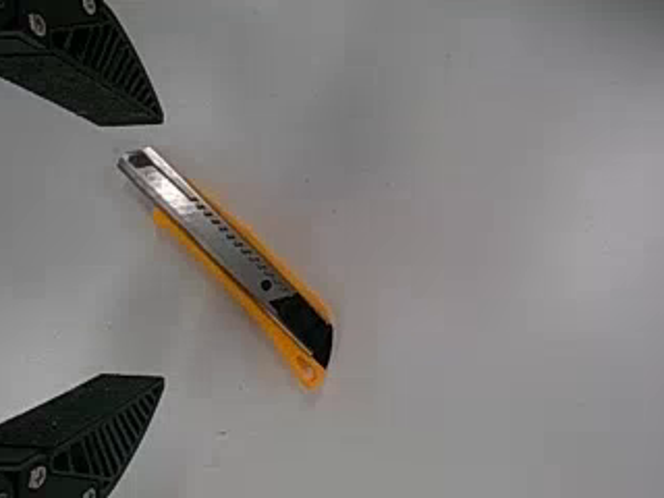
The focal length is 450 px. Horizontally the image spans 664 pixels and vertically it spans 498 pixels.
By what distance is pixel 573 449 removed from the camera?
269mm

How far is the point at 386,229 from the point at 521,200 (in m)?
0.094

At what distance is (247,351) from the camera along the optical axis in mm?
239

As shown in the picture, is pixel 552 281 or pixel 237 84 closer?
pixel 237 84

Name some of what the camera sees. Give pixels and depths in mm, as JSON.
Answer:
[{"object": "knife", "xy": [233, 266], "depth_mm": 229}]

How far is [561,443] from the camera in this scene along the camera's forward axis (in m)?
0.268

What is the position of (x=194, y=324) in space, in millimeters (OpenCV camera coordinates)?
(-72, 40, 235)

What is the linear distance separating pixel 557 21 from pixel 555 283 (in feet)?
0.618

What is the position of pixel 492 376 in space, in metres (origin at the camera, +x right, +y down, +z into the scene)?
(0.094, 0.075, 0.266)

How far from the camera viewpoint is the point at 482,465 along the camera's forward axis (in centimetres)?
25.5

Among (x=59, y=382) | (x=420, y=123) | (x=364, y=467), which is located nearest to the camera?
(x=59, y=382)

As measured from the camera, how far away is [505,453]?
0.851 ft

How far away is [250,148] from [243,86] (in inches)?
1.52

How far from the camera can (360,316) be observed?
255mm

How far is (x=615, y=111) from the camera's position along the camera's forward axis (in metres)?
0.318

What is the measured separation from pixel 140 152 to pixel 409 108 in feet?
0.531

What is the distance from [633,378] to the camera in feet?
0.937

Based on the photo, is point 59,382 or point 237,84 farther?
point 237,84
